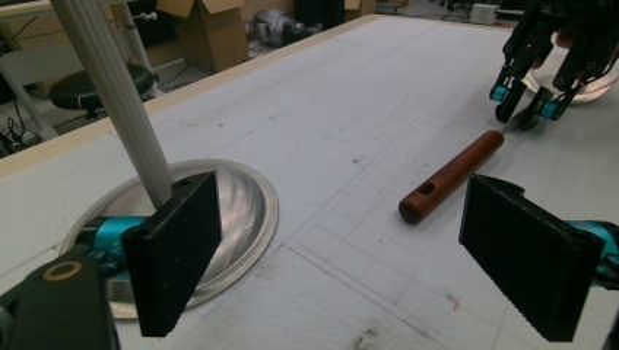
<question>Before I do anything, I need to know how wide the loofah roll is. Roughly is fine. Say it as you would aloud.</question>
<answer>No loofah roll in view.</answer>
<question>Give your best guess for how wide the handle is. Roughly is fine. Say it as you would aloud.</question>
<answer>Seventeen millimetres.</answer>
